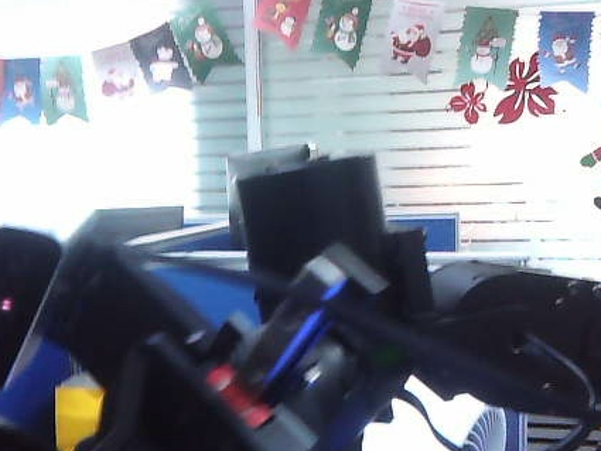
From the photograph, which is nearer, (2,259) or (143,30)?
(2,259)

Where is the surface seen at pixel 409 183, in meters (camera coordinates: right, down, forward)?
(0.332, -0.129, 1.970)

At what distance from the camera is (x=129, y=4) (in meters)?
2.144

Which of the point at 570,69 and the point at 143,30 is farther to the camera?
the point at 143,30

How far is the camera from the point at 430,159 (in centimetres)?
195.7

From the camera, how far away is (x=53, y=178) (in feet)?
7.240

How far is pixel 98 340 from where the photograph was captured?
0.718 feet

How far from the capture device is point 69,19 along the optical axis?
218.2 centimetres

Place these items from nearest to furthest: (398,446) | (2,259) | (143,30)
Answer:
(2,259)
(398,446)
(143,30)

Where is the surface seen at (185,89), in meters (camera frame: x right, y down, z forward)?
(-0.376, -0.445, 2.111)

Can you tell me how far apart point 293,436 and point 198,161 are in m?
1.980

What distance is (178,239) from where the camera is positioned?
1087 millimetres

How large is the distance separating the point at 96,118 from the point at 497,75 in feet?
4.238

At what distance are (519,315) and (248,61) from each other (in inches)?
74.86

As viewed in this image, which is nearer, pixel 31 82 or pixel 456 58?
pixel 456 58

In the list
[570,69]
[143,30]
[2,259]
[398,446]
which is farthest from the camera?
[143,30]

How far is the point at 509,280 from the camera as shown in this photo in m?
0.279

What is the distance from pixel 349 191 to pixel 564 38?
1.859m

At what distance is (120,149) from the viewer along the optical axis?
7.085 ft

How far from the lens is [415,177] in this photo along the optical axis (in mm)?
1967

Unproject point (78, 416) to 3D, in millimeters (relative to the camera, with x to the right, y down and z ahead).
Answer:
(-250, 215, 715)

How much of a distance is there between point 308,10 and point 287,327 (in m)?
1.983

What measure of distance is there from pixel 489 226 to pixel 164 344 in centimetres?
184.2
